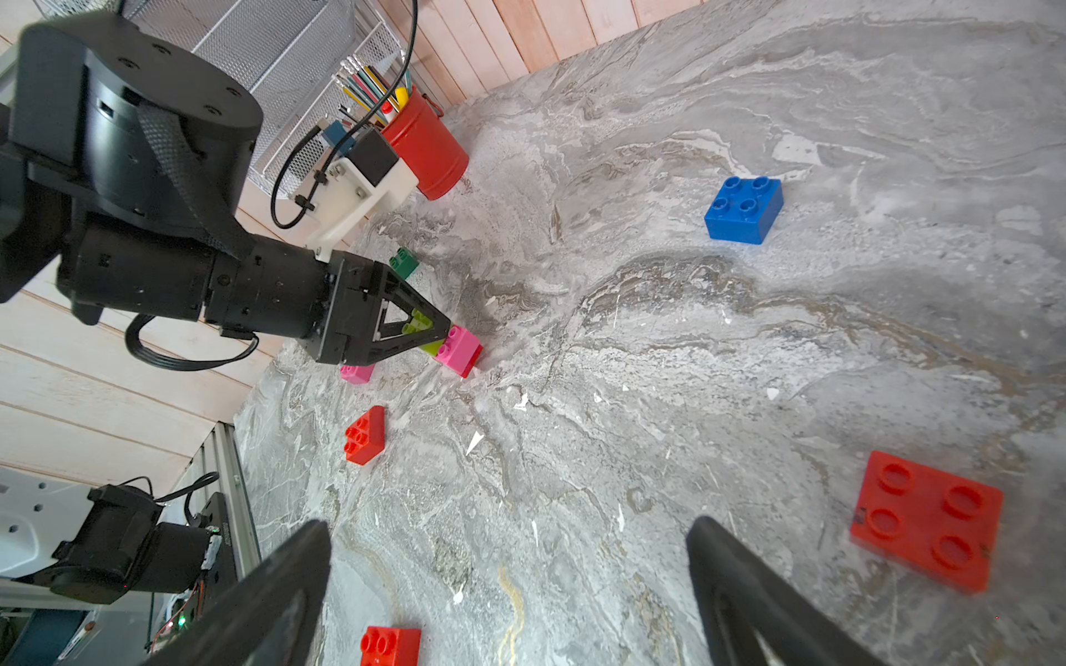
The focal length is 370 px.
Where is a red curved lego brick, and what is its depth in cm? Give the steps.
Pixel: (927, 514)
Edges: (913, 567), (944, 472)
Apparent size = √((944 − 913)² + (567 − 472)²) = 100 px
Real size ≈ 3.3 cm
Depth = focal length × real size / apparent size = 370 × 3.3 / 100 = 12.2 cm
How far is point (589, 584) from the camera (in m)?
0.20
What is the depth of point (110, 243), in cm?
17.5
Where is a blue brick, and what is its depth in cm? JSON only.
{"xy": [749, 200], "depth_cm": 22.6}
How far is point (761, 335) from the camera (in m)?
0.21
